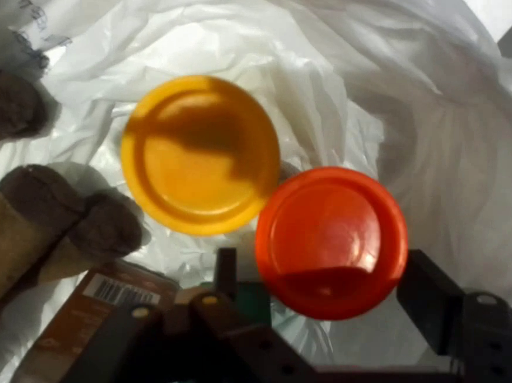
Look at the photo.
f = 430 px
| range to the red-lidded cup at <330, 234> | 14.7 centimeters. |
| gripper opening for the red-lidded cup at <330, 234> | 5.1 centimeters. |
